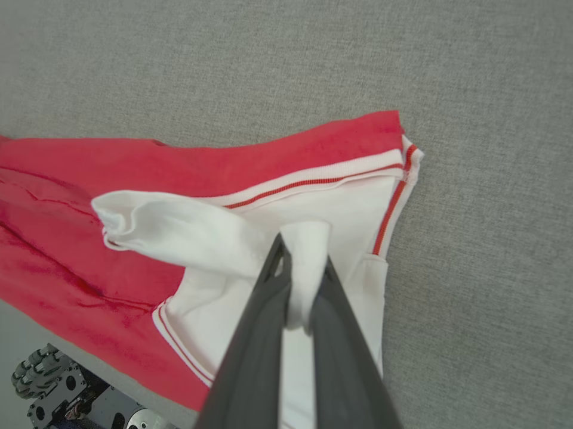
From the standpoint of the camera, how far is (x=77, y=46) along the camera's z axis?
0.272m

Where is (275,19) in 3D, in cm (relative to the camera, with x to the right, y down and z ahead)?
(-0.8, -13.9, 20.7)

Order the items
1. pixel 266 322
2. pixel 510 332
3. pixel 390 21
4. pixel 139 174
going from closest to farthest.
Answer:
pixel 266 322 < pixel 510 332 < pixel 390 21 < pixel 139 174

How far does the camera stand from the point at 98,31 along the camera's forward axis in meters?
0.265

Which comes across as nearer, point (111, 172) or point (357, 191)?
point (357, 191)

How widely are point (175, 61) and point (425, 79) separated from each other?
0.184m

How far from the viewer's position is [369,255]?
0.524 ft

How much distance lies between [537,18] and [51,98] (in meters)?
0.385

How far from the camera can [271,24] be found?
0.207m

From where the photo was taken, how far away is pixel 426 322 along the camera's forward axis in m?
0.158

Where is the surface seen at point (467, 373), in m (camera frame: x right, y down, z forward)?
(0.094, 0.083, 0.151)

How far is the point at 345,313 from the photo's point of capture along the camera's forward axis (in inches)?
2.71

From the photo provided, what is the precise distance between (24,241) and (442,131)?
340mm

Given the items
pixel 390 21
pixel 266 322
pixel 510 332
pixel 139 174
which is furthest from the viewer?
pixel 139 174

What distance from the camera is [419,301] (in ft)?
0.523

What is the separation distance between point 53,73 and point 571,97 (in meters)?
0.406

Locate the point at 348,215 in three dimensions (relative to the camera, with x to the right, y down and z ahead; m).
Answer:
(0.034, 0.001, 0.160)

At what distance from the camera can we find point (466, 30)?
0.550 feet

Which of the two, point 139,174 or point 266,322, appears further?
point 139,174

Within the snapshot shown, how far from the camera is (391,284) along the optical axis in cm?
16.4

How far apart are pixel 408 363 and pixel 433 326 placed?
0.025m

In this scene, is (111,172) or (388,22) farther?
(111,172)

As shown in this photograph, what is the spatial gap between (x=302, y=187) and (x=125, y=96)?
0.586 feet
